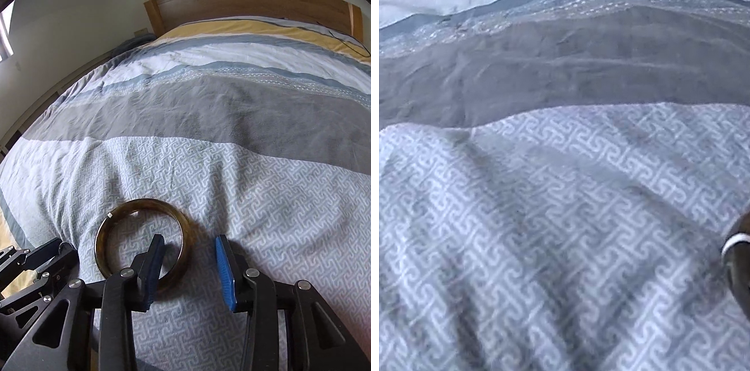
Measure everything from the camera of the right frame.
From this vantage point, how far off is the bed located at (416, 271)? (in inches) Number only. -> 5.2
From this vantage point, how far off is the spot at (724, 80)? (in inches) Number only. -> 8.7
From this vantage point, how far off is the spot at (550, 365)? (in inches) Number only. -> 4.1
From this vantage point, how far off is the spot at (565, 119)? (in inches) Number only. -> 7.8
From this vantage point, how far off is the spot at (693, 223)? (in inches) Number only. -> 5.6
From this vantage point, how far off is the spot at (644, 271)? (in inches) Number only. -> 4.9
